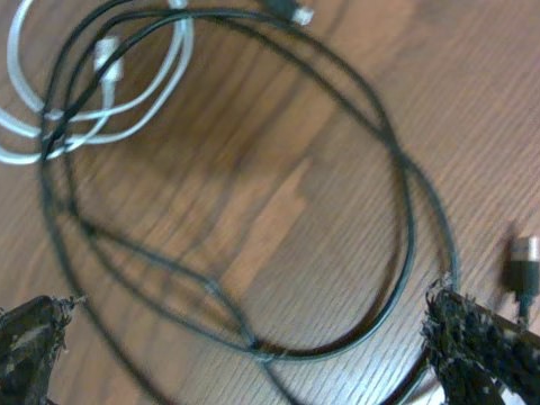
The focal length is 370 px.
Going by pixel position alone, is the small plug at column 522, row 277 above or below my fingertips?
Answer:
Above.
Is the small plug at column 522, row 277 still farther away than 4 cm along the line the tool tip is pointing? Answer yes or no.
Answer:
Yes.
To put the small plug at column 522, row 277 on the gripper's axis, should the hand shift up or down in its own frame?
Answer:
Down.
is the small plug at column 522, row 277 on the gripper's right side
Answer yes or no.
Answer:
Yes.
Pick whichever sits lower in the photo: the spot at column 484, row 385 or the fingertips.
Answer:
The spot at column 484, row 385.
